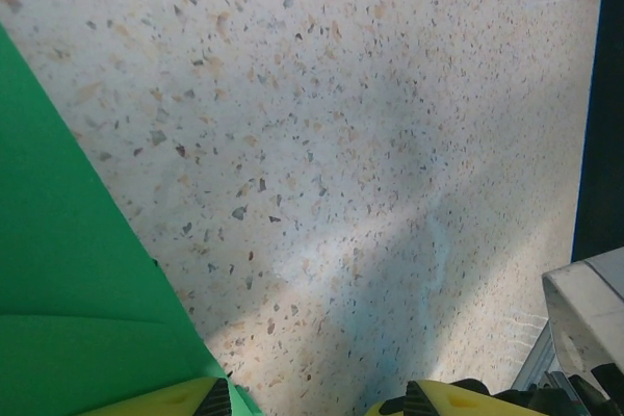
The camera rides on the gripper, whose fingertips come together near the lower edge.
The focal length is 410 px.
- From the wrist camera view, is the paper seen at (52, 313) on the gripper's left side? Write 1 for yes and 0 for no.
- 1
